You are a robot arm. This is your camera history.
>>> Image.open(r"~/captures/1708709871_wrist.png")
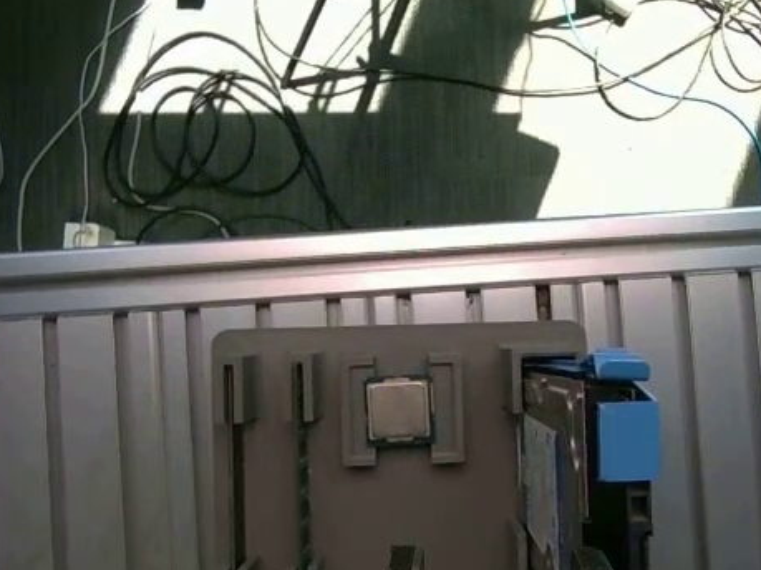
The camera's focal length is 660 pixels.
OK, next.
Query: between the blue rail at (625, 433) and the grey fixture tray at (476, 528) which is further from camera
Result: The grey fixture tray
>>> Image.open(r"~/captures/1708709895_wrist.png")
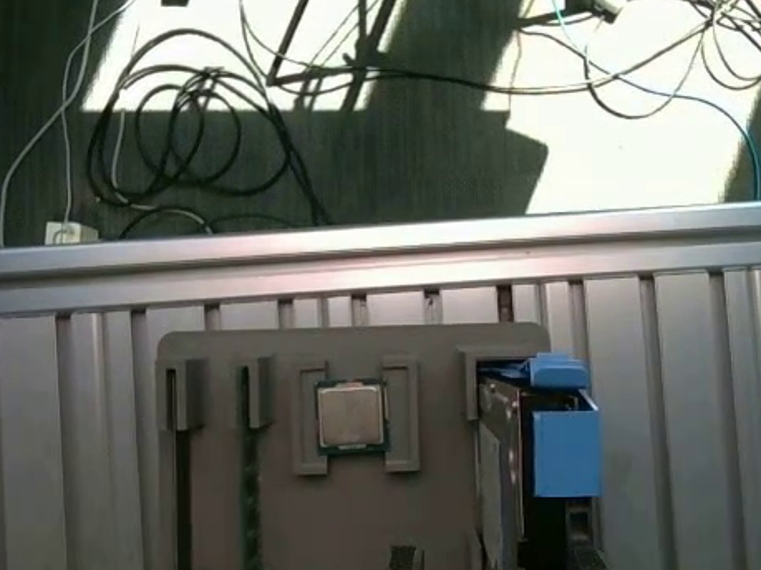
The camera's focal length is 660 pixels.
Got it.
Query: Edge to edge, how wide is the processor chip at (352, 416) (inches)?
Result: 1.3 in
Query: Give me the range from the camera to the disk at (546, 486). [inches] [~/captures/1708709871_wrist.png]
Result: 11.0 in
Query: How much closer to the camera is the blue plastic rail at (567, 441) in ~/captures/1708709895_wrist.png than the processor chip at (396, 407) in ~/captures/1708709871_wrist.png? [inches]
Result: 6.0 in
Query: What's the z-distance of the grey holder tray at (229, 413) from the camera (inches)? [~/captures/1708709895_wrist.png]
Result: 12.8 in
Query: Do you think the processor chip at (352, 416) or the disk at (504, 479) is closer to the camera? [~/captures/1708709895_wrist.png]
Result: The disk
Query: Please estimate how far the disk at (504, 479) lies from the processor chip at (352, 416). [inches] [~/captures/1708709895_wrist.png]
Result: 5.0 in
